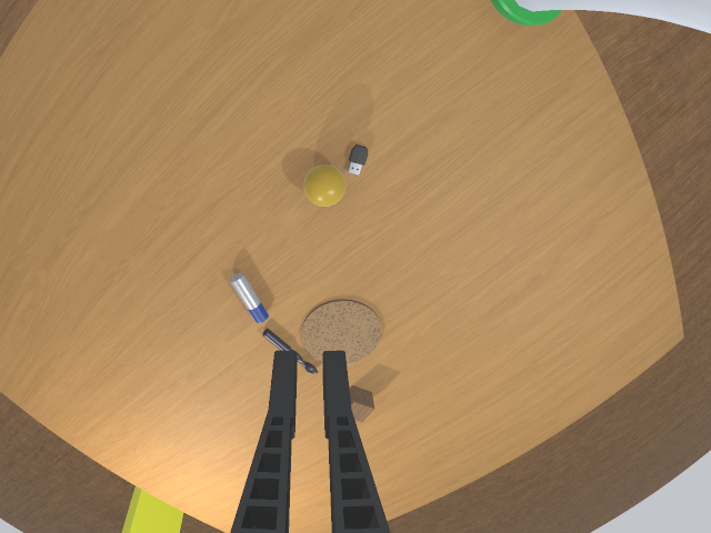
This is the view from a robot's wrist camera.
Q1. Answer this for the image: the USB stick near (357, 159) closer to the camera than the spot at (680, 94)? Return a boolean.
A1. True

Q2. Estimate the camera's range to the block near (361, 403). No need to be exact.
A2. 22 inches.

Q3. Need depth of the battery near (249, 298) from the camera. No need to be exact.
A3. 19 inches.

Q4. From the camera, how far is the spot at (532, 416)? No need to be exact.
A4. 27 inches.

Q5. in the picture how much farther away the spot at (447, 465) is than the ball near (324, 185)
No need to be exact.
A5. 13 inches.

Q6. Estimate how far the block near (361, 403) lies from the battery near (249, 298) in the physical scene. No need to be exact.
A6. 9 inches.

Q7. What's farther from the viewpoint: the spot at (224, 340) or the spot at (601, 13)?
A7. The spot at (601, 13).

